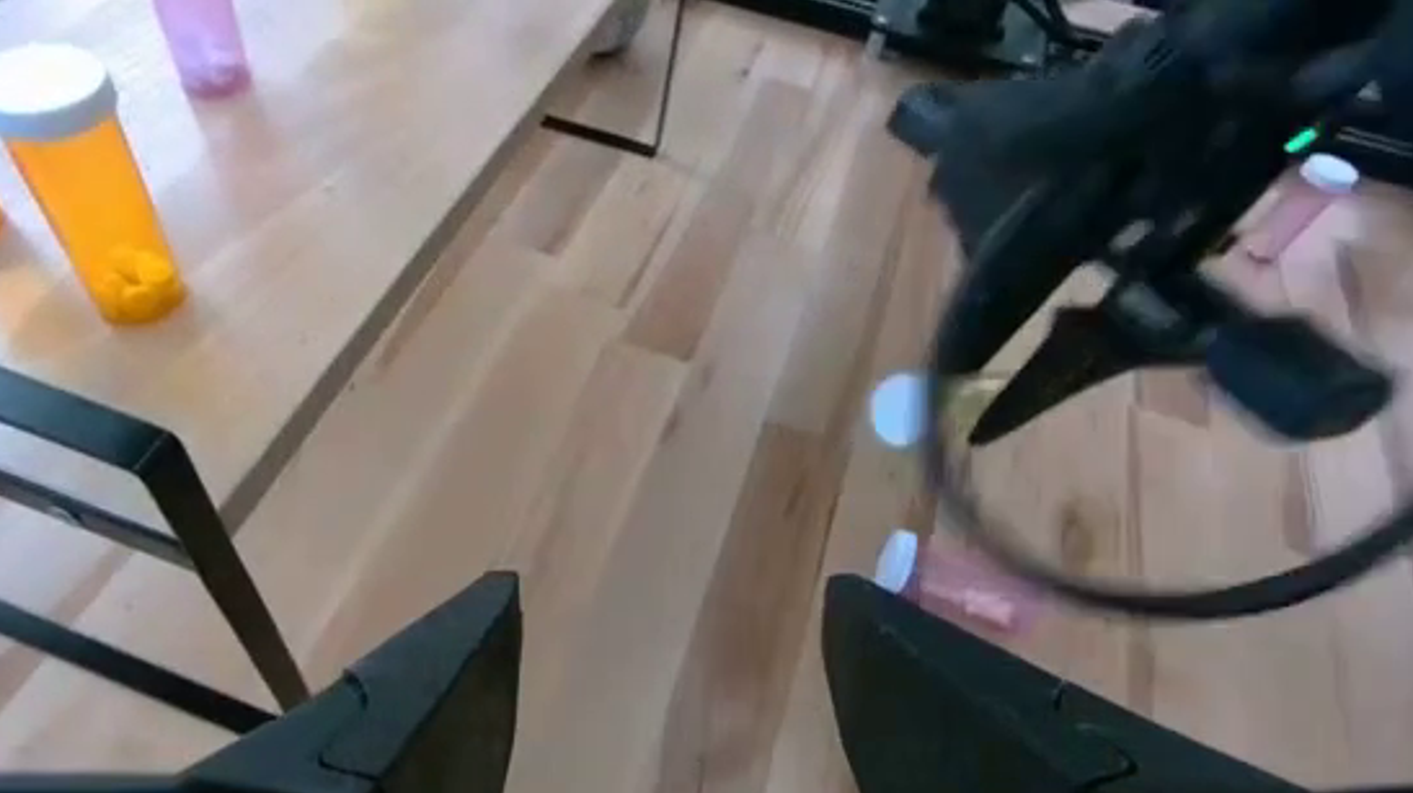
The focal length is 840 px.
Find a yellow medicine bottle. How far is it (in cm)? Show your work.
Location: (42, 89)
Edge pixels: (39, 205), (134, 158)
Apparent span = sqrt((134 - 39)^2 + (205 - 158)^2) = 106 px
True span ≈ 2.3 cm
Depth = focal length * true span / apparent span = 840 * 2.3 / 106 = 18.2 cm
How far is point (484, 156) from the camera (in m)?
0.27
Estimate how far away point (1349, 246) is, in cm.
53.8
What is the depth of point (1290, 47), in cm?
22.5
